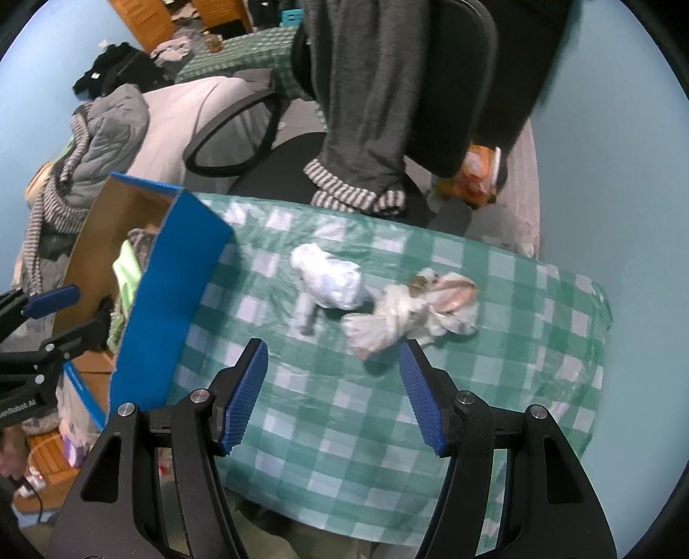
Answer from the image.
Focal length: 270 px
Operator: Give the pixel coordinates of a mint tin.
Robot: not in frame
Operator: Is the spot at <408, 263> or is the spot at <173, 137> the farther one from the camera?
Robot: the spot at <173, 137>
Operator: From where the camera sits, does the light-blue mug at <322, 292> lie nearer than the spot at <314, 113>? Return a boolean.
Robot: light-blue mug not visible
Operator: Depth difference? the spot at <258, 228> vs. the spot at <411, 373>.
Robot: about 22.9 cm
